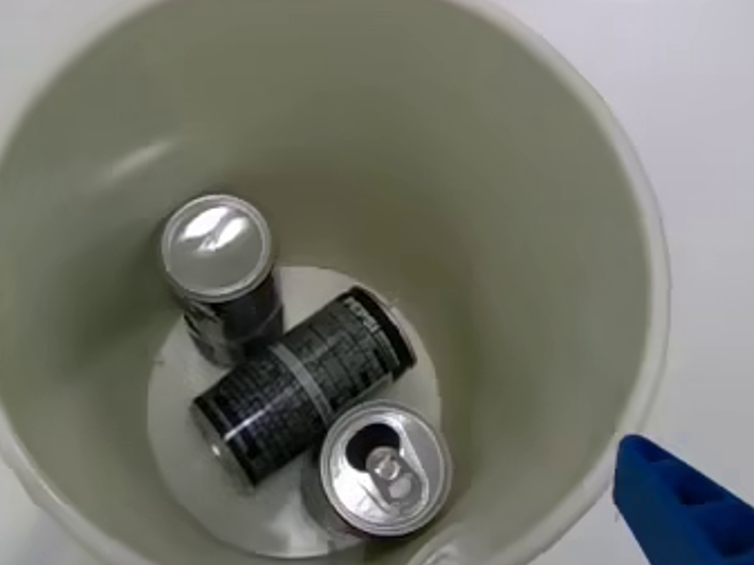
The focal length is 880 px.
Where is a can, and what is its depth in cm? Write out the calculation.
Position in the image: (290, 400)
Edges: (216, 452), (397, 323)
Span in pixels = √((397 - 216)² + (452 - 323)²) = 222 px
Actual span ≈ 10.5 cm
Depth = focal length × actual span / span in pixels = 880 × 10.5 / 222 = 41.6 cm
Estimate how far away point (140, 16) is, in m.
0.29
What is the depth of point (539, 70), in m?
0.29
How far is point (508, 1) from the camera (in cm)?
57.7
